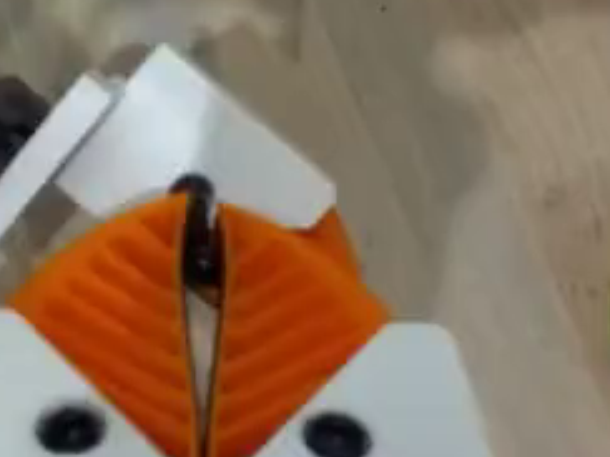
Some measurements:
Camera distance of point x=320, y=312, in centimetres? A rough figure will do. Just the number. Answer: 14
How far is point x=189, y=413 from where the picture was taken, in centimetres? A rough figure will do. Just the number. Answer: 12
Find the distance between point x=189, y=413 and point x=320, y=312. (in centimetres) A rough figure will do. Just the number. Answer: 3
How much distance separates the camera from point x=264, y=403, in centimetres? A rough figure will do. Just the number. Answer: 13
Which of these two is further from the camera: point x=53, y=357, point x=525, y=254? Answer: point x=525, y=254
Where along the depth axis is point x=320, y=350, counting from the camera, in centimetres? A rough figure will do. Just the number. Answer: 14
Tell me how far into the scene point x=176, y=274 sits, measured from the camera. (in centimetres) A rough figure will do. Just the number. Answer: 15
